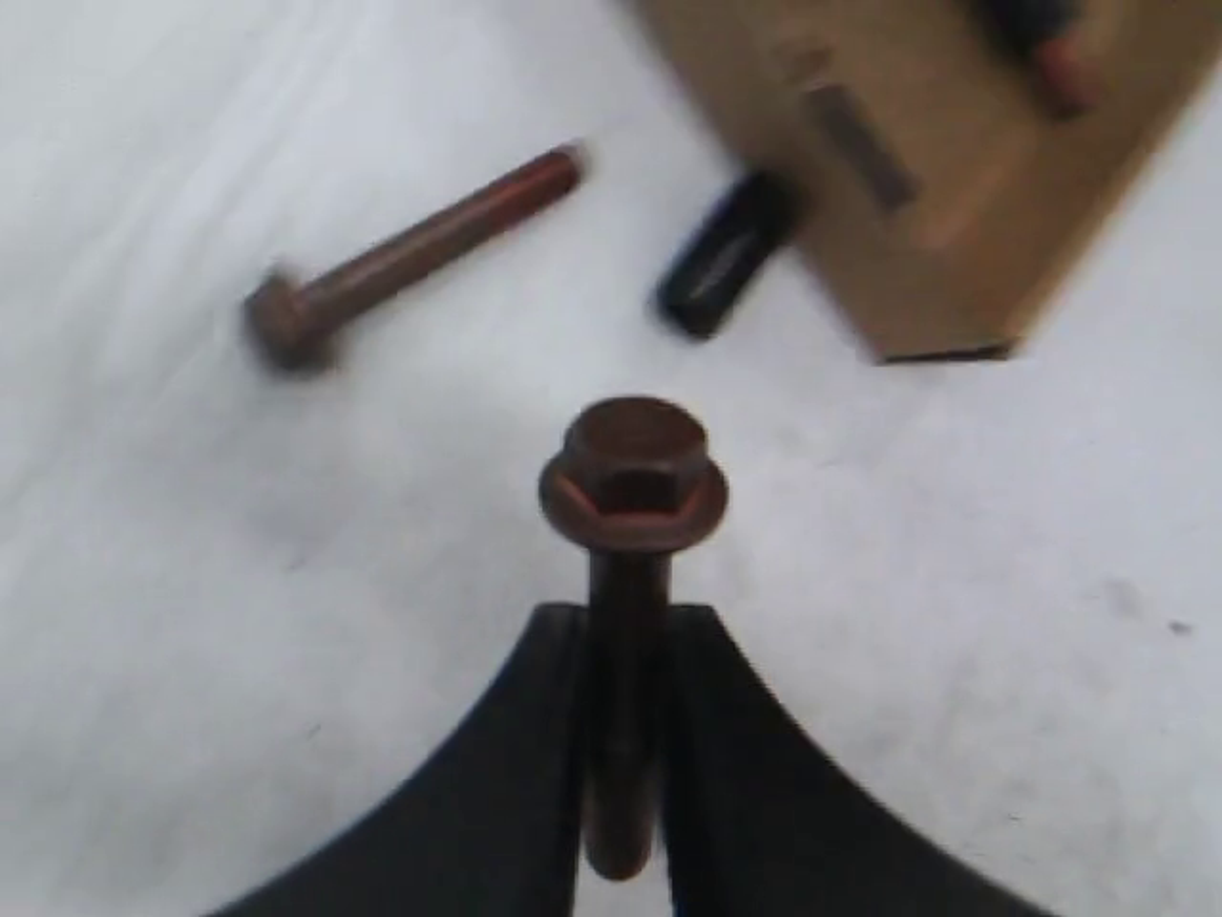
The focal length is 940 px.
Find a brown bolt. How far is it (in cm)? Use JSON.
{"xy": [294, 319], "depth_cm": 19.2}
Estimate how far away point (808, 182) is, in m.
0.24
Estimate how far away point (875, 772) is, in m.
0.27
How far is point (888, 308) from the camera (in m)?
0.25
